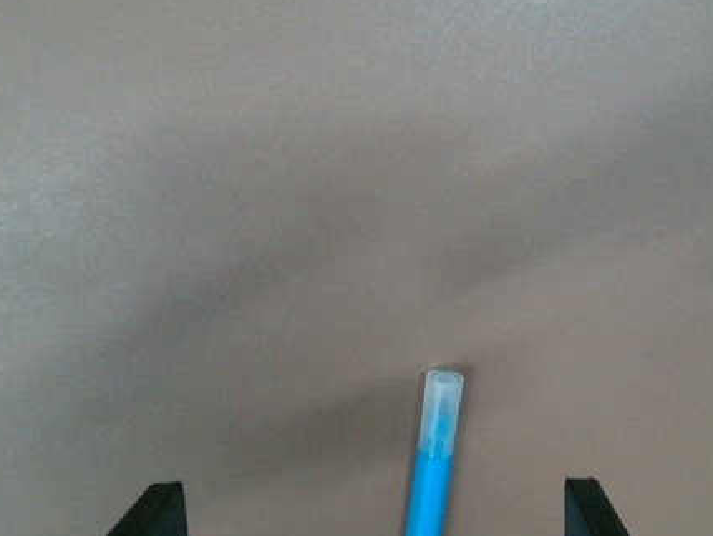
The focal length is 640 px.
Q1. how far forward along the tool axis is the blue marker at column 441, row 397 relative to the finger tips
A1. Close to 10.2 centimeters.

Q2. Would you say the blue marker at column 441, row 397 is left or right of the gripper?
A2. Hmm, right.

